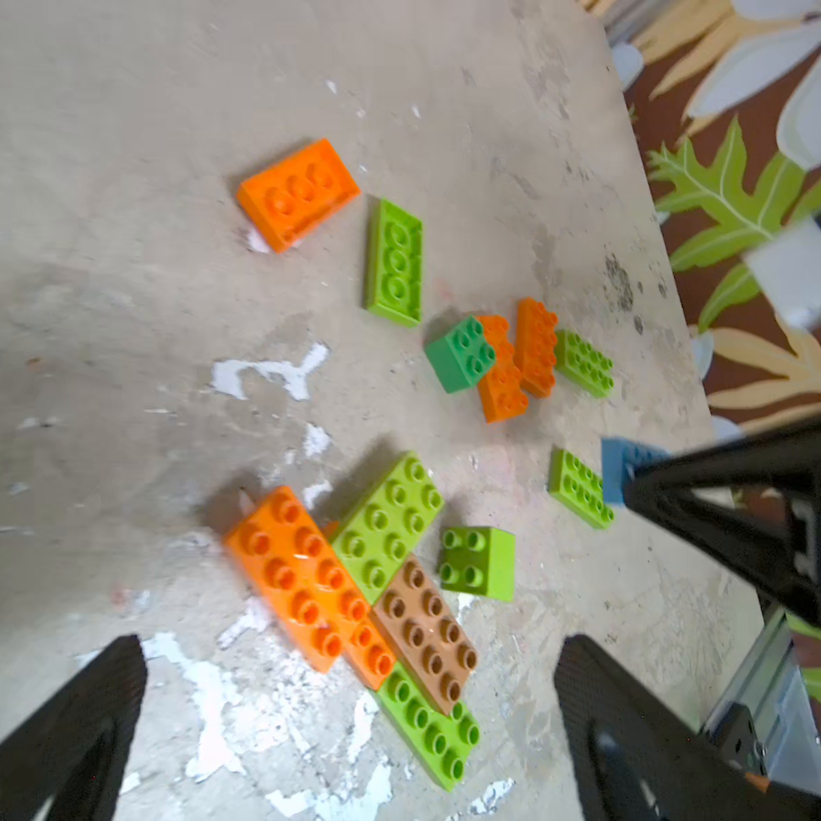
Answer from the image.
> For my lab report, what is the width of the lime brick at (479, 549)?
3.7 cm
